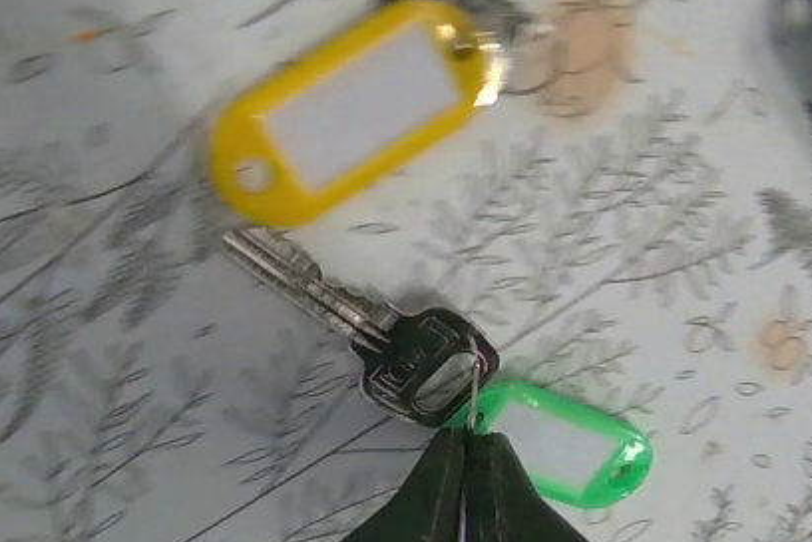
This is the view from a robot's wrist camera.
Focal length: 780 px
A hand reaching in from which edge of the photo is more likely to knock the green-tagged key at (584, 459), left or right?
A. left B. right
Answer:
B
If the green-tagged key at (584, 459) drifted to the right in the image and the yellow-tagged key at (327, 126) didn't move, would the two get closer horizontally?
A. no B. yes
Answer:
A
